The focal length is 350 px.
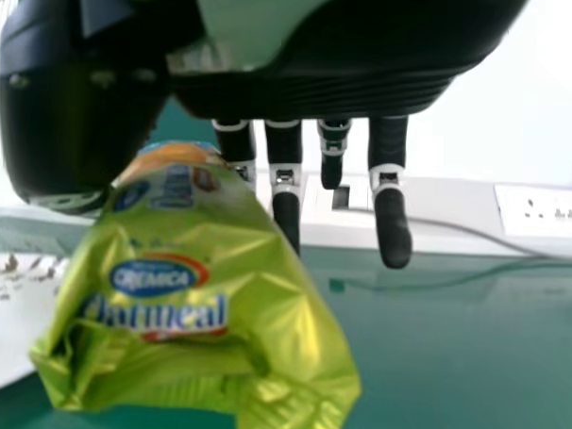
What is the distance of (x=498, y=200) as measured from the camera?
1.630 ft

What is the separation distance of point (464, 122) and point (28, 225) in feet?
2.66

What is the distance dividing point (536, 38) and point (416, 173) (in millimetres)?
326

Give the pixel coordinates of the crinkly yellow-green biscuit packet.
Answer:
[168,268]

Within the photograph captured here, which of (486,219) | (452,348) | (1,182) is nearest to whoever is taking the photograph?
(452,348)

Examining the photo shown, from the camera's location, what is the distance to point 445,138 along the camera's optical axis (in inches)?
20.93

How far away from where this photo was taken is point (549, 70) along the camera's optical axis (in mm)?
468

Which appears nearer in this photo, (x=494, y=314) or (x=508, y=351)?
(x=508, y=351)

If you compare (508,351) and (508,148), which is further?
(508,148)

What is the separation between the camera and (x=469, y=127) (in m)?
0.52

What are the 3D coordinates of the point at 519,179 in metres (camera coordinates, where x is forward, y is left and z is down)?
(0.512, -0.386, -0.057)

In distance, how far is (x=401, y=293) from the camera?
37.0cm

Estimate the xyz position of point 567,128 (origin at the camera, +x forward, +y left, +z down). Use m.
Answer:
(0.475, -0.473, -0.145)

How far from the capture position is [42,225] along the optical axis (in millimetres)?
586

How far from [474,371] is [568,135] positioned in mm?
483

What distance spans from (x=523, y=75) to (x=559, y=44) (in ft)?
0.33

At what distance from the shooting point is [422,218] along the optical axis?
0.50 metres
